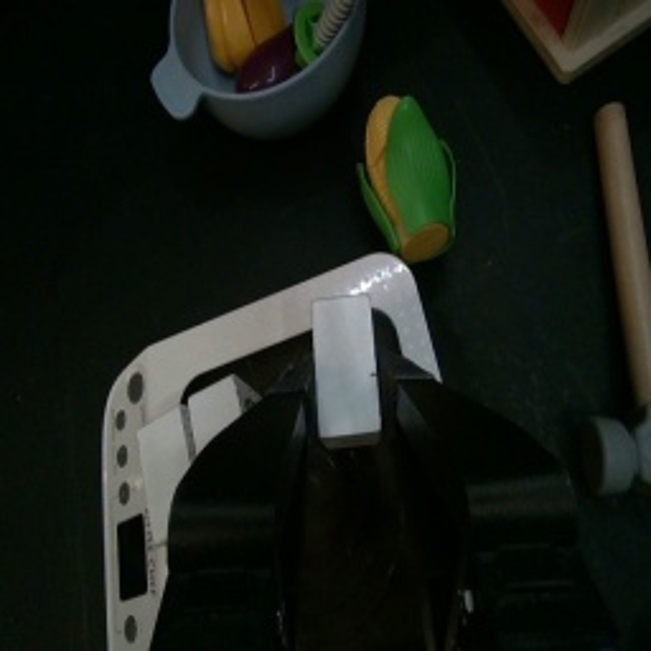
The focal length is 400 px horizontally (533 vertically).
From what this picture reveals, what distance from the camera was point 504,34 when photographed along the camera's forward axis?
228 mm

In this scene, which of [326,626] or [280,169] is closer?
[326,626]

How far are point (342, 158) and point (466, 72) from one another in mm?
81

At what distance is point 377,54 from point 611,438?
195mm

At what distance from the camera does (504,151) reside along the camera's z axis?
0.211 meters

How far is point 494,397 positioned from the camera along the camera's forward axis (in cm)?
18.1

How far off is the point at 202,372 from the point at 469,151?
0.163 metres

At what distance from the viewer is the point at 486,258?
197 mm

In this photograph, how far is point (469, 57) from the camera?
22.9 centimetres

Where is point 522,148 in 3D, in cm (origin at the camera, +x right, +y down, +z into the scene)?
(10.3, -6.9, 20.9)

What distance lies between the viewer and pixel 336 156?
22.8 cm

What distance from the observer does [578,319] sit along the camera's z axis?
0.183 m

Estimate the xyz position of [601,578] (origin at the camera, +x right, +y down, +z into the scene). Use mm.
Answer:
(114, 79, 164)

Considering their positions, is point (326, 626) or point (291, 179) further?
point (291, 179)

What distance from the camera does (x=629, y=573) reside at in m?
0.163

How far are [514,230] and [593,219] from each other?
3.7cm

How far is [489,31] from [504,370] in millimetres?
151

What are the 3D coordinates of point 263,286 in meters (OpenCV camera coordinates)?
(-0.035, -0.015, 0.216)

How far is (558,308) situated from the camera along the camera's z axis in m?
0.186

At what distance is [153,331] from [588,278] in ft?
0.734
